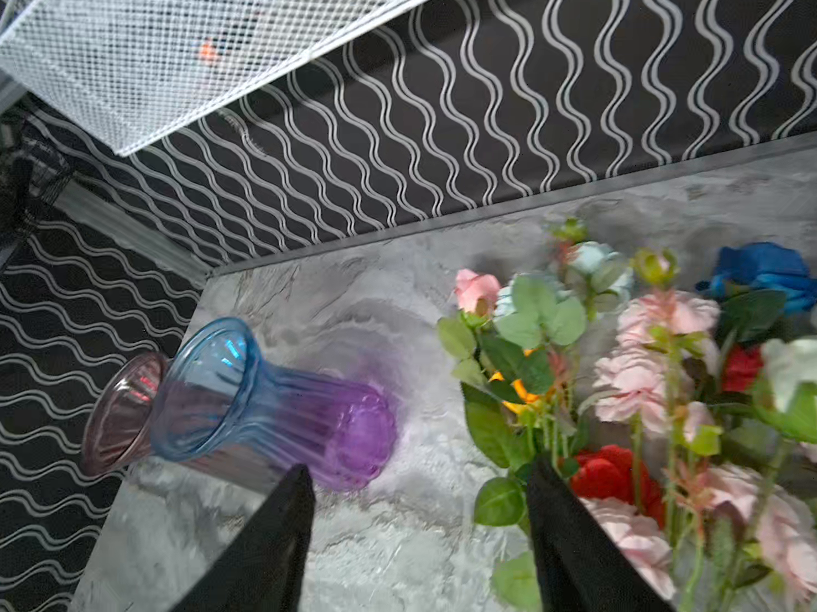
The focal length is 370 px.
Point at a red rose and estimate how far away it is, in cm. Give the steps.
Location: (743, 361)
Opposite edges: (740, 392), (744, 349)
Span in pixels = √((744 − 740)² + (392 − 349)²) = 43 px
Actual span ≈ 3.1 cm
Distance = focal length × actual span ÷ span in pixels = 370 × 3.1 ÷ 43 = 26.7 cm
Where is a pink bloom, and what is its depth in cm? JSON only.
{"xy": [632, 530], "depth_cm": 23.5}
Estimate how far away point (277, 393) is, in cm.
31.1
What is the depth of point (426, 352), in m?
0.466
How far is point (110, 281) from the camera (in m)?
0.695
